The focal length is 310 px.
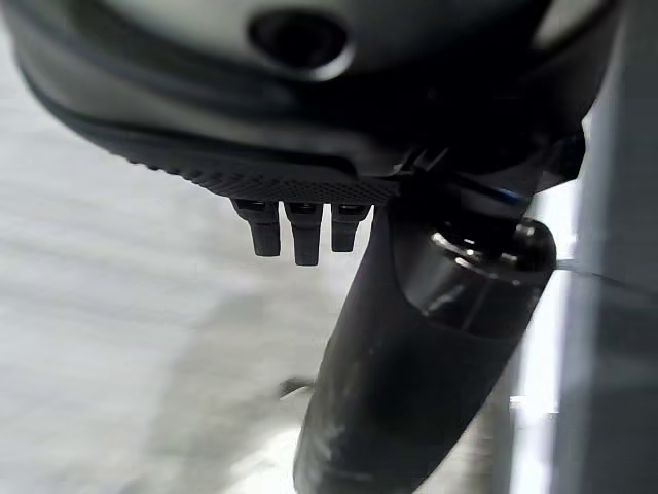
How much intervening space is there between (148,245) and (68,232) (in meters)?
0.120

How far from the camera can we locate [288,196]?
3.30 inches

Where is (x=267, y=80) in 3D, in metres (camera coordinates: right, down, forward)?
(-0.012, -0.028, 0.049)

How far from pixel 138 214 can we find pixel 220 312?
0.714 feet

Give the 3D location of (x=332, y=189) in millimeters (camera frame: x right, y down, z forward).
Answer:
(-3, -17, 77)

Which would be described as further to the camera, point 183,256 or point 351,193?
point 183,256

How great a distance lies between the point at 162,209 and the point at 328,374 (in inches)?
22.01

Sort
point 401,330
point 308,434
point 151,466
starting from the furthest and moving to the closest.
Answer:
1. point 151,466
2. point 308,434
3. point 401,330

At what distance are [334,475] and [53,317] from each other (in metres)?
0.602

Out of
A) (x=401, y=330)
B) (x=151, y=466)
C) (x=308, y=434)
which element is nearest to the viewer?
(x=401, y=330)

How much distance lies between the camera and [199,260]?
55.1cm

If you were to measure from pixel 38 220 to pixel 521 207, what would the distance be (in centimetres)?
68.5

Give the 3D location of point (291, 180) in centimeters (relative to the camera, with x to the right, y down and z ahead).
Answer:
(-1.2, -1.9, 7.3)

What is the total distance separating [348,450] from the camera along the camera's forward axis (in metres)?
0.091

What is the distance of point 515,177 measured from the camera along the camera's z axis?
0.210 ft

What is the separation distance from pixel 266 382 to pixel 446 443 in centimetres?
53.1

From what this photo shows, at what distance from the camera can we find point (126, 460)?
1.613 ft

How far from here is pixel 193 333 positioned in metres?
0.535

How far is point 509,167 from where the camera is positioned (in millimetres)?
62

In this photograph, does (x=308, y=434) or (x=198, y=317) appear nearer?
(x=308, y=434)

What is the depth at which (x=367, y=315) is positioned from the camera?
0.083 m

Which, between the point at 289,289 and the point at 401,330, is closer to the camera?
the point at 401,330

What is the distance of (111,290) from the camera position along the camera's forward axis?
512mm
